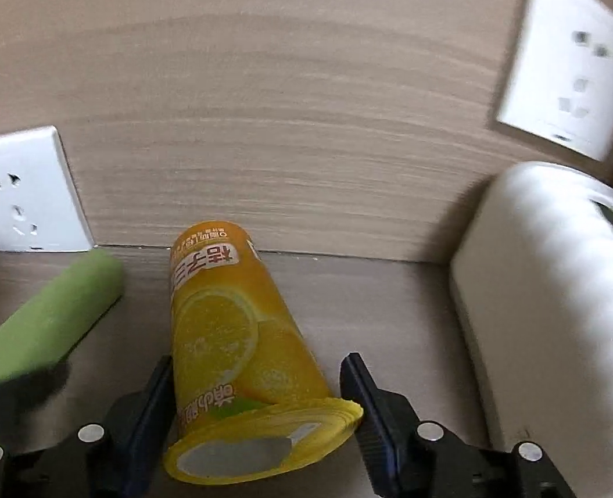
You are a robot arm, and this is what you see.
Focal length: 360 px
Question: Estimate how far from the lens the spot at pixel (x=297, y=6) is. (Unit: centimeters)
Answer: Roughly 11.8 centimeters.

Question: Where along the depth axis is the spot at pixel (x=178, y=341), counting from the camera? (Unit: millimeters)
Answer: Roughly 98 millimeters.

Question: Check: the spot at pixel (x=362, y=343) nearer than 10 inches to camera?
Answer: Yes.

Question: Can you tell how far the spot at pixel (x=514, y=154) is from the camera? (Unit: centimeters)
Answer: Roughly 16.4 centimeters.

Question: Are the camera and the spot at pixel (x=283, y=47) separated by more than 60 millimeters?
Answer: Yes.

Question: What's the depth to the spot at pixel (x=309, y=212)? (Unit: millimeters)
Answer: Roughly 190 millimeters.

